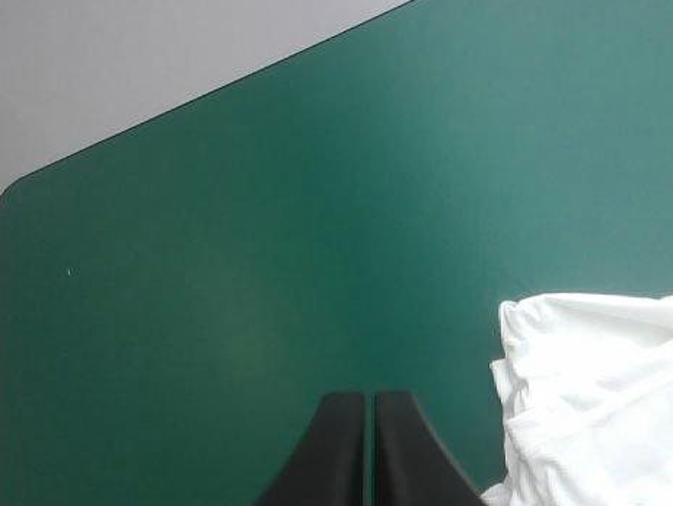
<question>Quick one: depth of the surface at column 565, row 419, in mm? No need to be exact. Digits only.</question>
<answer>409</answer>
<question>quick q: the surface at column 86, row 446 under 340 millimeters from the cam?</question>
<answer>No.</answer>
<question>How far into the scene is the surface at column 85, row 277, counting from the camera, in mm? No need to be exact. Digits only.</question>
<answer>606</answer>
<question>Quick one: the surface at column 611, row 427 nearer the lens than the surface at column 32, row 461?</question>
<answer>Yes.</answer>
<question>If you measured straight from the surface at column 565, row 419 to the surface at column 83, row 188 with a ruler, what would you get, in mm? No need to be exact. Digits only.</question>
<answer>455</answer>
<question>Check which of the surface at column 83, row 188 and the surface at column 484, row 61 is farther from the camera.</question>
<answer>surface at column 83, row 188</answer>
